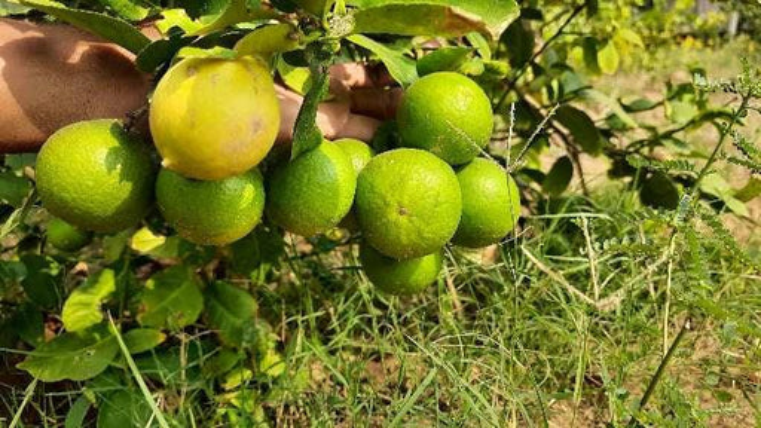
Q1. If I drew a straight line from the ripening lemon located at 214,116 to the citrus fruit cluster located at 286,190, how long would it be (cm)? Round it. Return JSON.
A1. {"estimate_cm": 8}

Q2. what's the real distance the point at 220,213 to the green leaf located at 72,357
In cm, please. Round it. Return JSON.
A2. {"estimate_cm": 19}

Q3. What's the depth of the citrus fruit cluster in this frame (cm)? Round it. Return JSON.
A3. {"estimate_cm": 57}

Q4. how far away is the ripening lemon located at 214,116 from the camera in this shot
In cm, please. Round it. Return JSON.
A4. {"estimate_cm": 50}

